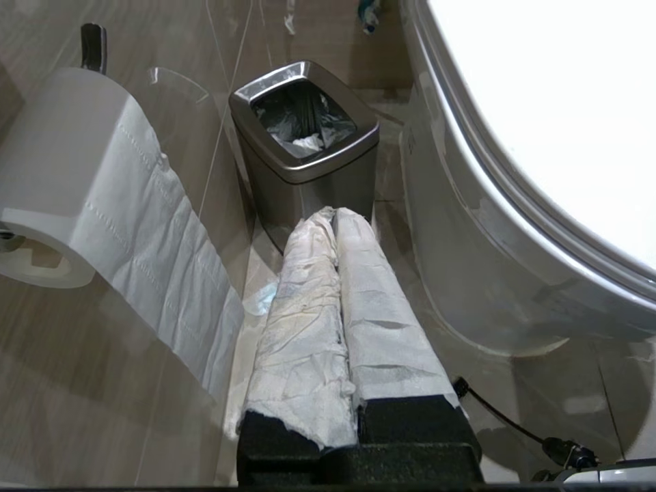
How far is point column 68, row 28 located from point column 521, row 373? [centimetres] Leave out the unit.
76.0
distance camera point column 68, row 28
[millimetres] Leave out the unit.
303
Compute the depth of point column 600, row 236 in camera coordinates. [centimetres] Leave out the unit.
35.7
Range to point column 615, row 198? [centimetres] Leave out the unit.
37.5
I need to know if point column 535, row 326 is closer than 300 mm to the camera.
Nope.
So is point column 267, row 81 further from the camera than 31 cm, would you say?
Yep.
